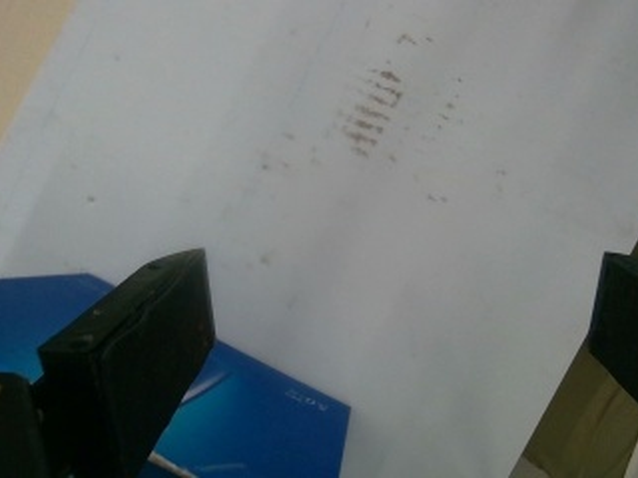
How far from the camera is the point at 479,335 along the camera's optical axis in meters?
0.34

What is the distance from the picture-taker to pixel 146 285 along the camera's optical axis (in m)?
0.08

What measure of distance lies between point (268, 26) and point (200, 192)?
0.15m

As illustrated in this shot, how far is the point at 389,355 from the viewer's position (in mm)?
344

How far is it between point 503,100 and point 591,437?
34.3cm

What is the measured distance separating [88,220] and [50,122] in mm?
89

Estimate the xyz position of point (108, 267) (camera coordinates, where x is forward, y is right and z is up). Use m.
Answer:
(0.374, -0.173, -0.024)

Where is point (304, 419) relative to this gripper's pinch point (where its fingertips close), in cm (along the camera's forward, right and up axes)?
(18.1, -2.9, -11.4)

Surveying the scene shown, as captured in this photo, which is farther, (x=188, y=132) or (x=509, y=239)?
(x=188, y=132)

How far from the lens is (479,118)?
0.34m

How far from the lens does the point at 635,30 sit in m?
0.32

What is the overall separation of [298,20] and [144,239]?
0.722 feet

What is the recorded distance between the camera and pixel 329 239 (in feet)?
1.15

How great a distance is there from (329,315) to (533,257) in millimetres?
169

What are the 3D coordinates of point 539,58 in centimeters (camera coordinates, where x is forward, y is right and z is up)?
(33.3, 17.7, 14.5)

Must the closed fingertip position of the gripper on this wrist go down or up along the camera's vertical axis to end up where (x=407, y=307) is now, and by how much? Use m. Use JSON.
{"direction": "down", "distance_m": 0.048}

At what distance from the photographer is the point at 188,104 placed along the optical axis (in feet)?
1.20

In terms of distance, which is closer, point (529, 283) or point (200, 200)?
point (529, 283)

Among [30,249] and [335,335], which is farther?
[30,249]

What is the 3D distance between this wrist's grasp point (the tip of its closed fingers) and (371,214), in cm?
23.7

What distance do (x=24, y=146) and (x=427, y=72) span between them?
0.34 metres

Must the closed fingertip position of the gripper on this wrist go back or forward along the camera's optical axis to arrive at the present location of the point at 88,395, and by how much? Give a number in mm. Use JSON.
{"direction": "back", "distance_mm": 49}

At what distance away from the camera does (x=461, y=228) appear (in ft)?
1.11

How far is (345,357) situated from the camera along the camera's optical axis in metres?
0.35

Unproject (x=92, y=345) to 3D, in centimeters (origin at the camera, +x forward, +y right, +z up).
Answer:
(6.3, -3.1, -1.5)
